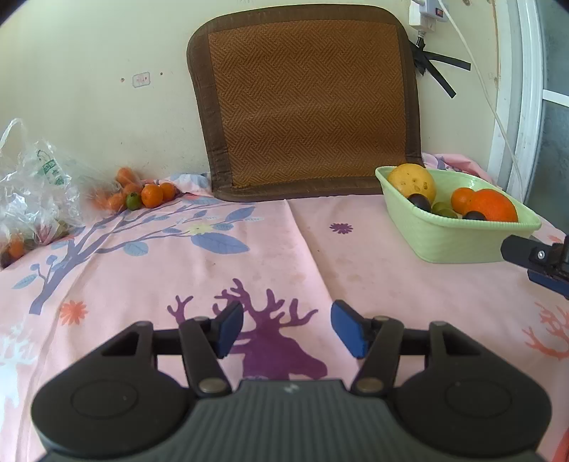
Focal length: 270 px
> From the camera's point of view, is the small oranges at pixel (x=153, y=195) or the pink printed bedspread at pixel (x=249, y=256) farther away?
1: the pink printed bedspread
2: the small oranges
2
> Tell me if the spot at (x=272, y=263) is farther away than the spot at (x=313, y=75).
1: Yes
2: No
2
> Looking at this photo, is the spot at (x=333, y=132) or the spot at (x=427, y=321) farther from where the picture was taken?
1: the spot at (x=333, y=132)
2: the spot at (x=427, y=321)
1
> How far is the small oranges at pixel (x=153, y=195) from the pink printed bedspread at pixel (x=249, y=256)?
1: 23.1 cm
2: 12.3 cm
1
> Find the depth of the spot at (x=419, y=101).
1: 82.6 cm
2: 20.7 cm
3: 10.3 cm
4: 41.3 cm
4
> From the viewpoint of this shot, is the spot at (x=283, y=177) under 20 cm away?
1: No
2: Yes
1
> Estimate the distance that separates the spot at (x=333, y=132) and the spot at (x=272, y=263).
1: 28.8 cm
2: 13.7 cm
1
